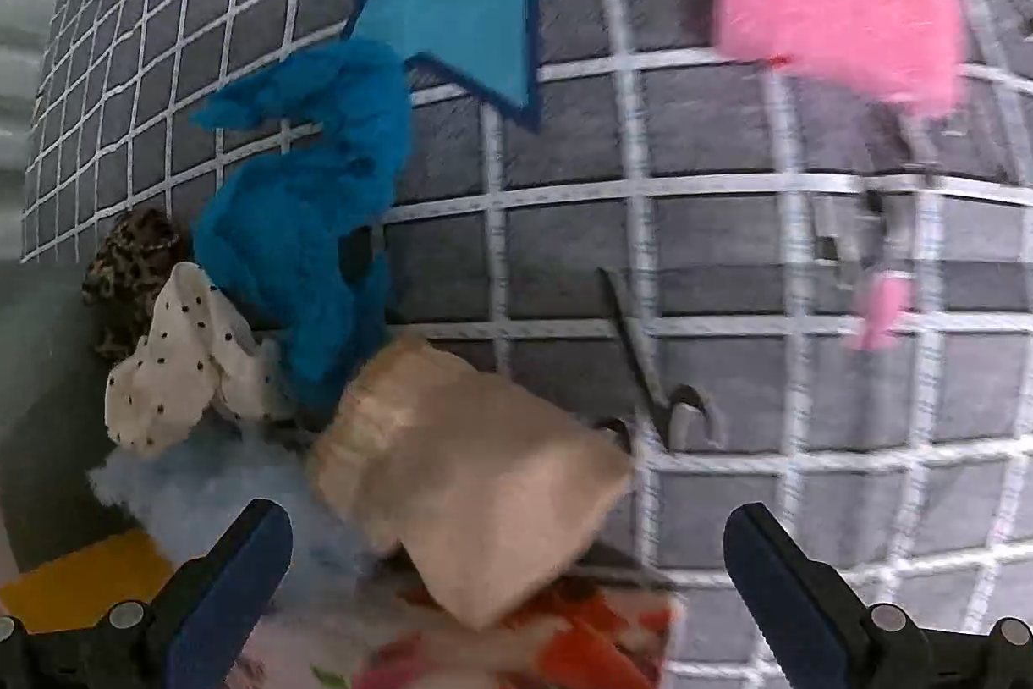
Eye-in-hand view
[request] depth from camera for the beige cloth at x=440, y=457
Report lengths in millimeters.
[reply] 116 mm.
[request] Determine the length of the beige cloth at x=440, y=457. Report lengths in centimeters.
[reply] 7.2 cm.
